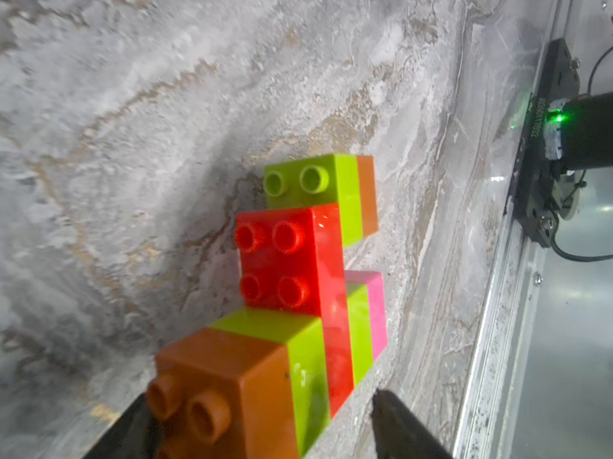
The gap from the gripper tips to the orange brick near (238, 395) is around 30 millimetres.
